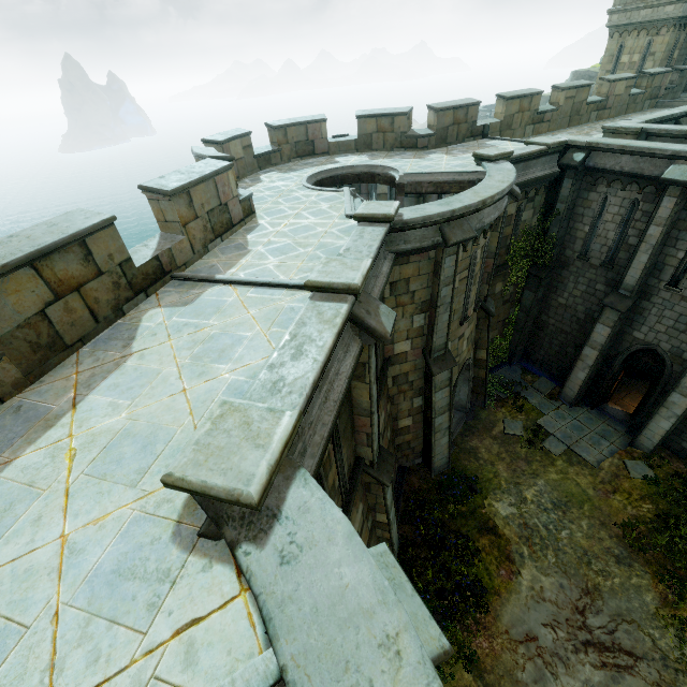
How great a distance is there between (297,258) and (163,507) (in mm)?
5163

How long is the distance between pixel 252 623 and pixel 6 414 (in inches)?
159

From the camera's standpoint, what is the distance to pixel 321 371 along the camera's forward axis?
4207 millimetres

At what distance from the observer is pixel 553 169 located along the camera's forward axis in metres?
13.4

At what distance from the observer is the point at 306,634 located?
7.22 feet

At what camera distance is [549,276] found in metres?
15.7

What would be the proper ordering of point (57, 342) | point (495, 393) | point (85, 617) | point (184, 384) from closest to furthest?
1. point (85, 617)
2. point (184, 384)
3. point (57, 342)
4. point (495, 393)

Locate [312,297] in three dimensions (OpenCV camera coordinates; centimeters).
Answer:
(-49, -72, 545)

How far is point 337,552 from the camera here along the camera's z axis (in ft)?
8.41

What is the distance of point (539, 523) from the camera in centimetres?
1223

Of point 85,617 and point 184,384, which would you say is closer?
point 85,617

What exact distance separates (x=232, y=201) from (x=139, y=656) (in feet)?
27.1

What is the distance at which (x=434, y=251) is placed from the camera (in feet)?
30.1

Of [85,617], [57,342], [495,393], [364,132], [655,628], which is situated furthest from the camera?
[495,393]

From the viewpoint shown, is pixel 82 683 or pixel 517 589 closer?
pixel 82 683

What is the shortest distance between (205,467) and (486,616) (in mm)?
11647

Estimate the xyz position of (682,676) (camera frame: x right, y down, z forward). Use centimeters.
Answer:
(873, 860, 886)

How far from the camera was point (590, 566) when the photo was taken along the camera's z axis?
36.4 ft

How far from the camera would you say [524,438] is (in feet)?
49.7

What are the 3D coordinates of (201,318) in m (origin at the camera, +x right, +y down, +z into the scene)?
(-2.30, -0.41, 5.55)

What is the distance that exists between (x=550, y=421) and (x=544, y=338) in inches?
162

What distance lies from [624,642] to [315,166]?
60.3ft

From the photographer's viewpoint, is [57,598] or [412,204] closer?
[57,598]
